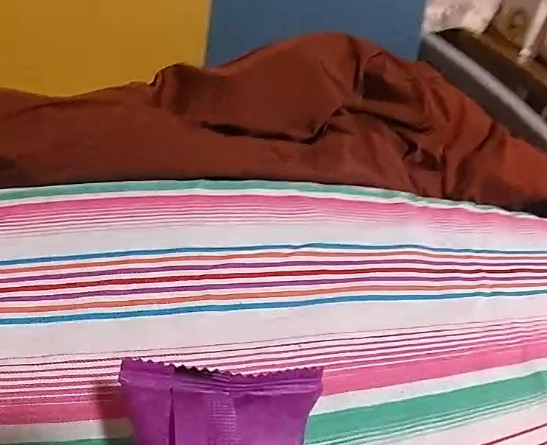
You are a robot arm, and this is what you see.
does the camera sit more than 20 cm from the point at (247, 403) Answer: No.
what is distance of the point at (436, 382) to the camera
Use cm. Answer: 15.7
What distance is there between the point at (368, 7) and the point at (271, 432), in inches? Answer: 29.1
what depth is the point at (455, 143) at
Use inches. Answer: 17.8
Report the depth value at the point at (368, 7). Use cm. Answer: 68.6
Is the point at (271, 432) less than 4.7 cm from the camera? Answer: No.
